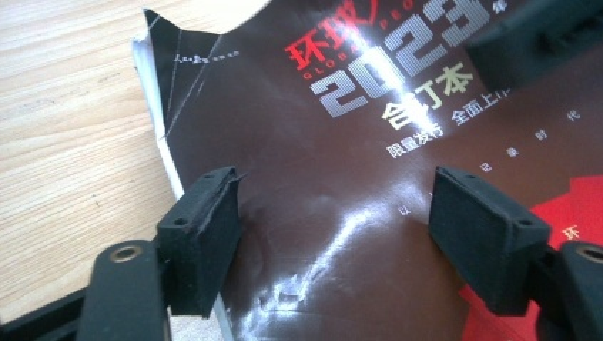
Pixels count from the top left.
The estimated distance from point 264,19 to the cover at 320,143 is 3.8 inches.
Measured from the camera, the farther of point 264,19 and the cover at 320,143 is point 264,19.
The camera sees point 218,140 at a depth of 4.4 inches.
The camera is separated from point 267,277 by 3.2 inches.
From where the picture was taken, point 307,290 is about 3.2 inches away.
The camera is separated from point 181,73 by 5.2 inches.
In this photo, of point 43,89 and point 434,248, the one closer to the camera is point 434,248.
